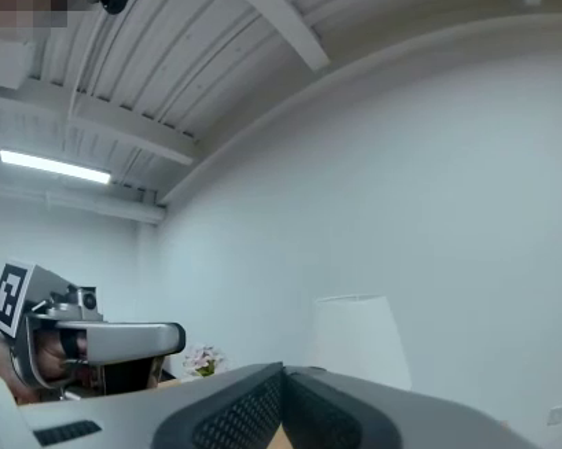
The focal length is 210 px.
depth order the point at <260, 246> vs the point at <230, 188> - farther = the point at <230, 188>
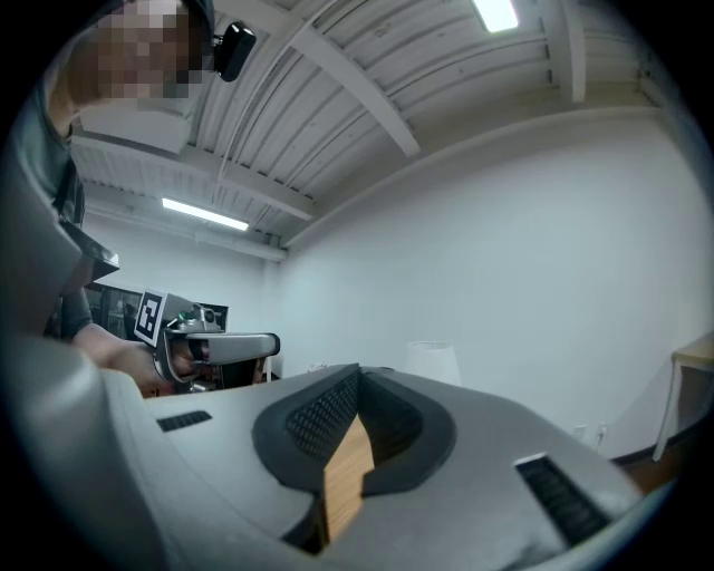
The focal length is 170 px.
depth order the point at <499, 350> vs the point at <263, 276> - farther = the point at <263, 276>
